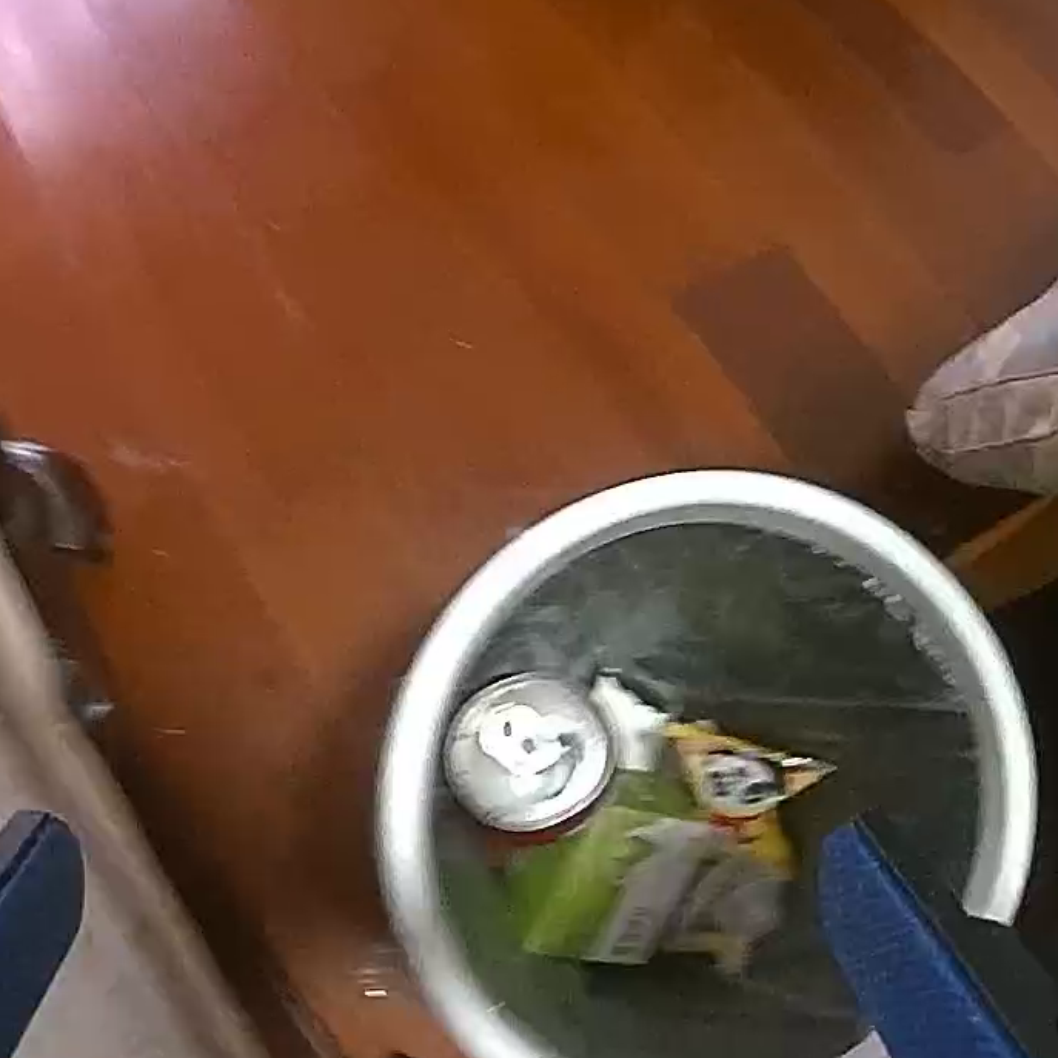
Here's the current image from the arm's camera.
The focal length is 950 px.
i need the depth for the can
(in centimeters)
31.5
The can — how wide is it in reality, in centimeters?
5.6
